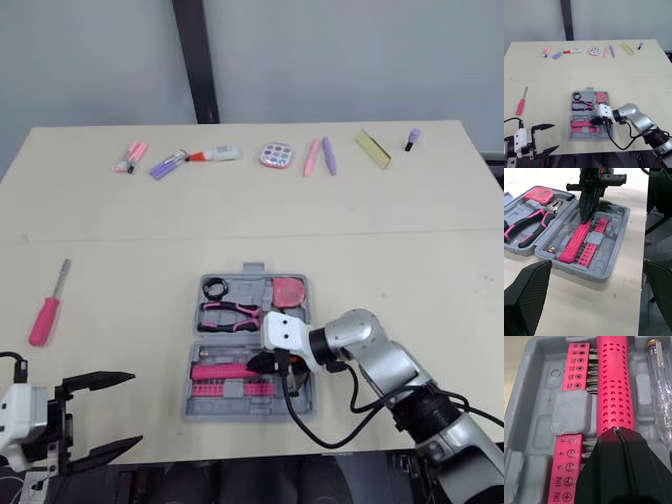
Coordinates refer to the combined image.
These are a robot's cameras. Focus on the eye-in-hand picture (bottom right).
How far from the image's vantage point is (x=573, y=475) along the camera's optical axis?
4.49 inches

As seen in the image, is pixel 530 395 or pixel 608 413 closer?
pixel 608 413

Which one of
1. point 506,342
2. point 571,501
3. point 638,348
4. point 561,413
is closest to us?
point 571,501

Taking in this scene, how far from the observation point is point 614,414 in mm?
123

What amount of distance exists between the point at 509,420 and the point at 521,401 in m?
0.016

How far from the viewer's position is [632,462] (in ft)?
0.218

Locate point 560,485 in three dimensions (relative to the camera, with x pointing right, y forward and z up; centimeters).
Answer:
(-1.5, 11.3, -3.6)

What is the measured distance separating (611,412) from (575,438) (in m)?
0.027

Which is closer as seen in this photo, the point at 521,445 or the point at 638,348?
the point at 521,445

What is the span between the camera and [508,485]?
4.66 inches

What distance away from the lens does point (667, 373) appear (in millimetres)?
137

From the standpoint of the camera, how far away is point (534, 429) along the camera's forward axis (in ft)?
0.468

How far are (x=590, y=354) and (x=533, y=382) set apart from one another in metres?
0.049

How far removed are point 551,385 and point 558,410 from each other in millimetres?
33

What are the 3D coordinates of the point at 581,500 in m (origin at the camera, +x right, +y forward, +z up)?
(-0.002, 0.062, -0.024)

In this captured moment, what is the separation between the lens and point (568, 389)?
0.463ft

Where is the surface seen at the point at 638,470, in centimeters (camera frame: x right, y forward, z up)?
(1.6, 6.4, -1.6)

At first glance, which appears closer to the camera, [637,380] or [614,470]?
[614,470]

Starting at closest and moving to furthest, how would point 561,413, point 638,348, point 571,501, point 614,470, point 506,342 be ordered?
point 614,470 < point 571,501 < point 561,413 < point 638,348 < point 506,342

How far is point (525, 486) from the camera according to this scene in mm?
119

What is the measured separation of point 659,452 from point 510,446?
89 millimetres

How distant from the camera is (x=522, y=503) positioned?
0.120 metres

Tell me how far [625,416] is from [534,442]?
0.206 feet
